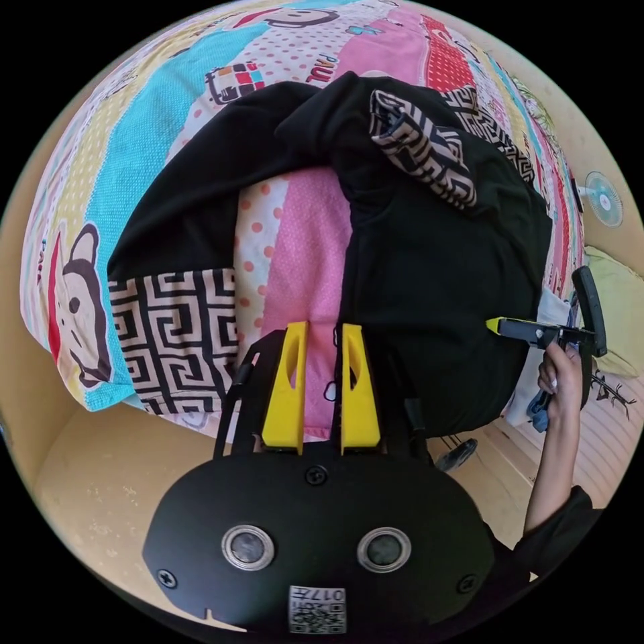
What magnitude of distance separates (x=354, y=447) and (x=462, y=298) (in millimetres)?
161

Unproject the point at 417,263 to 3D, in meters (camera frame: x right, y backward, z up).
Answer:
(0.070, -0.128, 0.050)

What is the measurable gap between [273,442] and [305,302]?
8.6 centimetres

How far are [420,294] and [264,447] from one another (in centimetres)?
14.3

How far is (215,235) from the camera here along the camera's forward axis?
0.308 feet

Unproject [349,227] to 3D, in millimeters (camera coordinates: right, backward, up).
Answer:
(17, -117, 69)

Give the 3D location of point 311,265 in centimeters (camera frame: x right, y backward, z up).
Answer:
(-0.8, -11.7, 4.0)

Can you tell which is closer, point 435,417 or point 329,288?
point 329,288

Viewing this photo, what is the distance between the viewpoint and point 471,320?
157mm

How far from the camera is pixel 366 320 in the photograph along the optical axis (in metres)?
0.136

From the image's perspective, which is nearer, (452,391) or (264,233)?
(264,233)

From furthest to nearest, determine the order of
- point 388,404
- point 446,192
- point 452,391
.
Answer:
point 452,391
point 446,192
point 388,404

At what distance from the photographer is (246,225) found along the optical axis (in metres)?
0.101

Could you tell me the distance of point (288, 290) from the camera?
0.118 metres

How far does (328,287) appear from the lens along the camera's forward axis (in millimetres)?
124

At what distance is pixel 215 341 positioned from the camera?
113 mm

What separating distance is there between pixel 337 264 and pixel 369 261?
0.022m

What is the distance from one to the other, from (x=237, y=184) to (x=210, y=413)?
163mm

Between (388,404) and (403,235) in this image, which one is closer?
(388,404)

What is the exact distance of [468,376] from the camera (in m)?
0.183

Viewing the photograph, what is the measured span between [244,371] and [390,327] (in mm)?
108

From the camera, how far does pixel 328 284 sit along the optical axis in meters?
0.123

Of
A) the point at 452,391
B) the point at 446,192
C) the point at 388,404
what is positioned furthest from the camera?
the point at 452,391
